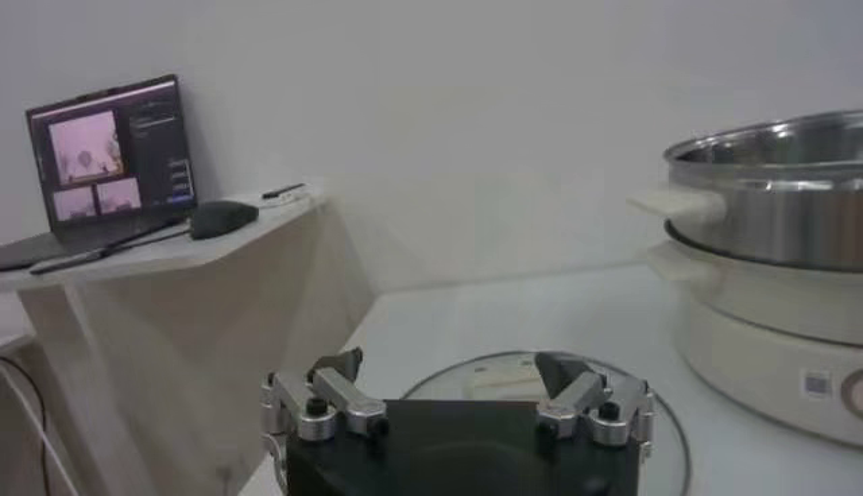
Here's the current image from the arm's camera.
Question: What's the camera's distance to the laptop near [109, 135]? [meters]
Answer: 0.827 meters

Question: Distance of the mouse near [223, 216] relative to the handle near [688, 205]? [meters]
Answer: 0.526 meters

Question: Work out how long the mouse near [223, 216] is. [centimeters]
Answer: 8.9 centimeters

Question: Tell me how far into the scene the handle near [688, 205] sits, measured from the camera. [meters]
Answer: 0.342 meters

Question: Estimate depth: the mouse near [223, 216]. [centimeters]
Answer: 57.5 centimeters

